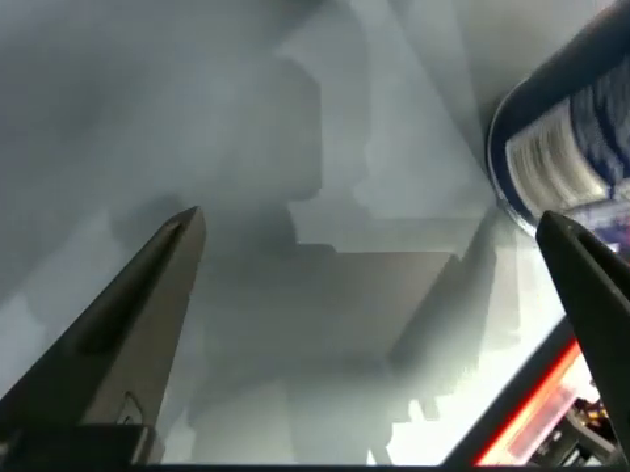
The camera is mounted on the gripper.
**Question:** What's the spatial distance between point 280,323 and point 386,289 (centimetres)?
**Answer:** 3.6 centimeters

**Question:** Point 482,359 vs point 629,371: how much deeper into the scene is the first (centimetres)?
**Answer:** 5.6 centimeters

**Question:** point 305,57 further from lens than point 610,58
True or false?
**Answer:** true

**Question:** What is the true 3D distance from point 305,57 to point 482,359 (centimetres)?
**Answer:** 12.1 centimeters

